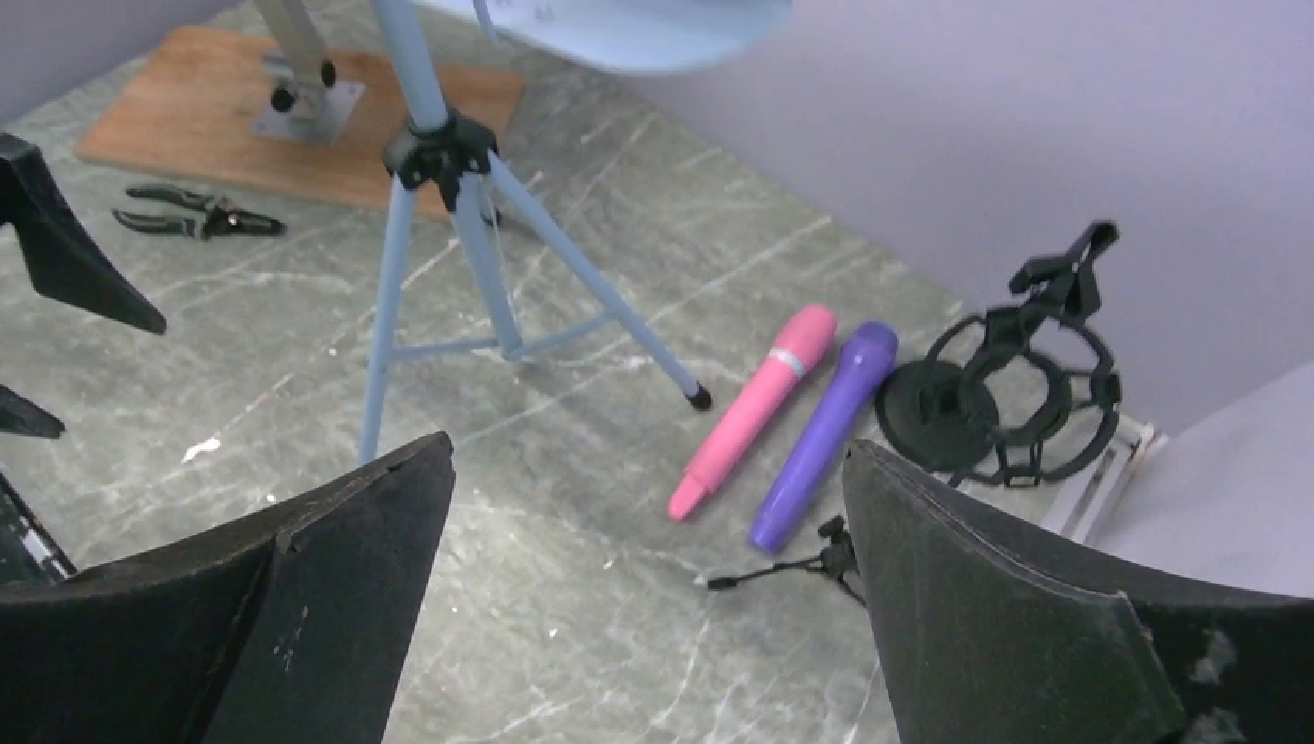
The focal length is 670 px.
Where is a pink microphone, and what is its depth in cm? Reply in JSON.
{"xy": [804, 337], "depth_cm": 60.6}
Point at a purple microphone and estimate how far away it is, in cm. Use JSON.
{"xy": [863, 363], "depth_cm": 59.5}
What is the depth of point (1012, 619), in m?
0.075
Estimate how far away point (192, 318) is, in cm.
64.3
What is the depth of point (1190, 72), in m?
0.425
